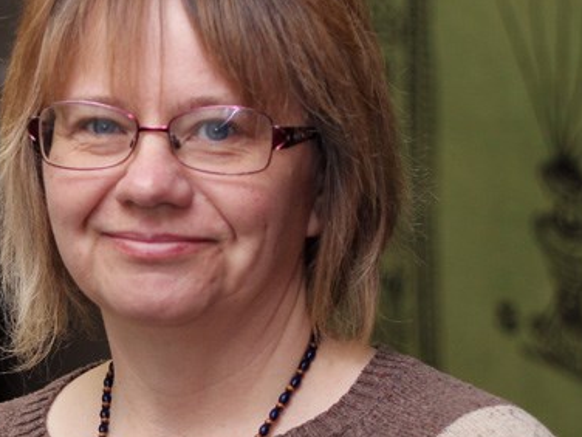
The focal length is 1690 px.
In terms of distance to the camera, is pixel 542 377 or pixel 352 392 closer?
pixel 352 392

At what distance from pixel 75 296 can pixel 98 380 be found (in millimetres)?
100

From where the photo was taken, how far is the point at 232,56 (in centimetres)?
147

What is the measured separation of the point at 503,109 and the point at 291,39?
138 cm

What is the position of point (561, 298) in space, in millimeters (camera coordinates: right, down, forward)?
(438, 129, 2755)

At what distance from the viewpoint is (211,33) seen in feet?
4.81

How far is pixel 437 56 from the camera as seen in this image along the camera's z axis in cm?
294

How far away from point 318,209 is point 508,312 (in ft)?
4.35

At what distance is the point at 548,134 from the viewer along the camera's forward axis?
8.99ft

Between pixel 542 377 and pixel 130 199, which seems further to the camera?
pixel 542 377

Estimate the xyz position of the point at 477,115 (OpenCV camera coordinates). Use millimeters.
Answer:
(316, -174, 2878)

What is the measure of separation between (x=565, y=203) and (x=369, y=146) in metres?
1.20

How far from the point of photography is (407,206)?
1.67 metres

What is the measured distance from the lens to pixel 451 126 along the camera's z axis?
293 centimetres

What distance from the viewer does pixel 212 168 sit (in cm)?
147

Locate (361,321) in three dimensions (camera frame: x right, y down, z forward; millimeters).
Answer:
(67, 98, 1621)

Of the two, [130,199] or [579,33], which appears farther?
[579,33]

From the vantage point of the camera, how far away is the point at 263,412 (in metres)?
1.57

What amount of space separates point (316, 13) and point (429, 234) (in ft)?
4.92

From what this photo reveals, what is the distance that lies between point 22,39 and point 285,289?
346 mm

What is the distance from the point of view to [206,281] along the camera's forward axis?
4.88 feet
